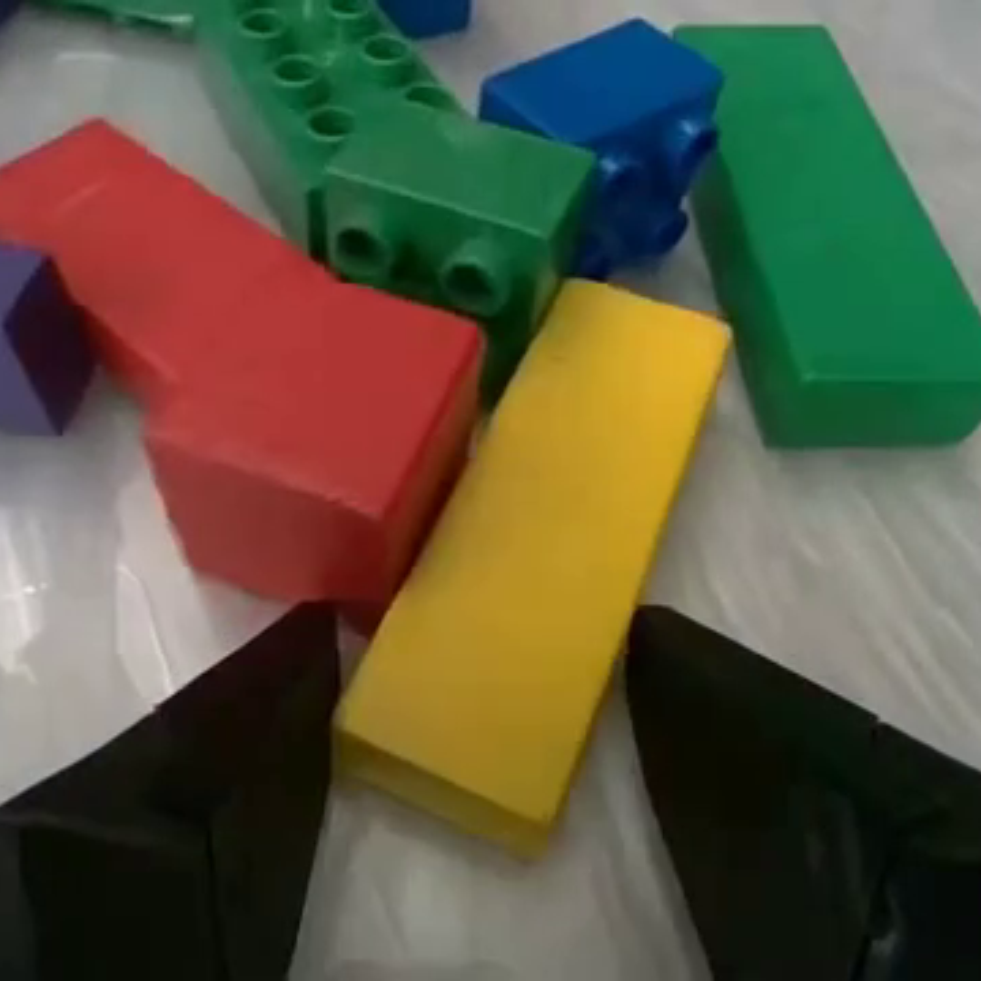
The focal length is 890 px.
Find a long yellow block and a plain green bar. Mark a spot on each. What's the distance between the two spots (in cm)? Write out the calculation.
Long yellow block: at (467, 709), depth ≈ 9.3 cm
Plain green bar: at (867, 350), depth ≈ 12.1 cm
Offset across the image ≈ 7.2 cm
Depth offset = 12.1 − 9.3 = 2.8 cm
Distance = √(offset across the image² + depth offset²) = √(7.2² + 2.8²) = 7.7 cm
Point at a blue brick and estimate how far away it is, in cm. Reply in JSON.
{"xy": [619, 94], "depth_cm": 12.6}
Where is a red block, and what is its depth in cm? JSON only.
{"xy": [298, 371], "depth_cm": 9.9}
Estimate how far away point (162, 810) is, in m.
0.061
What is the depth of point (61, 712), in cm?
10.8
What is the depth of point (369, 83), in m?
0.145
